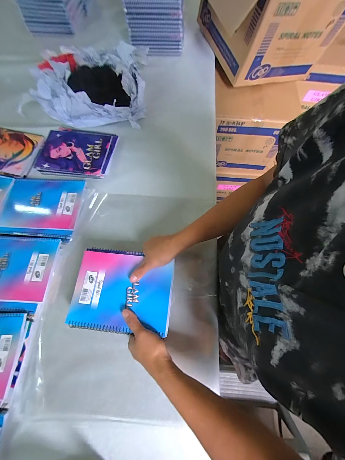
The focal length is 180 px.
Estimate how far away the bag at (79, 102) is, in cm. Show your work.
Edge pixels: (17, 107), (144, 106)
Real size ≈ 41.0 cm
Apparent size = √((144 − 17)² + (107 − 106)²) = 127 px
Depth = focal length × real size ÷ apparent size = 180 × 41.0 ÷ 127 = 58.1 cm
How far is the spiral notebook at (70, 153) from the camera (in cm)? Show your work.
Edge pixels: (40, 149), (112, 156)
Real size ≈ 21.7 cm
Apparent size = √((112 − 40)² + (156 − 149)²) = 72 px
Depth = focal length × real size ÷ apparent size = 180 × 21.7 ÷ 72 = 54.2 cm
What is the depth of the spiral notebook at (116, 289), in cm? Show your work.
Edge pixels: (74, 287), (171, 299)
Real size ≈ 19.8 cm
Apparent size = √((171 − 74)² + (299 − 287)²) = 98 px
Depth = focal length × real size ÷ apparent size = 180 × 19.8 ÷ 98 = 36.4 cm
